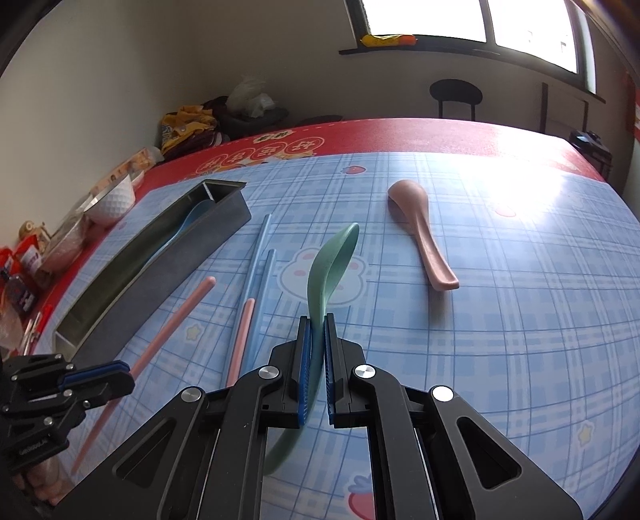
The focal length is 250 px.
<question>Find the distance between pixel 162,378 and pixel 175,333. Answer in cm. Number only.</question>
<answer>4.1</answer>
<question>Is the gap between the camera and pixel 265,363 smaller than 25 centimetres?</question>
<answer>Yes.</answer>
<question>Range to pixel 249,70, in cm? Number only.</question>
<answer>95.5</answer>
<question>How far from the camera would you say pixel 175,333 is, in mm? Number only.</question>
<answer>174</answer>
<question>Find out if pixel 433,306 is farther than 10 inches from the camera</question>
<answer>No.</answer>
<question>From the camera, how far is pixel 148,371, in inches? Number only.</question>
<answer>6.0</answer>
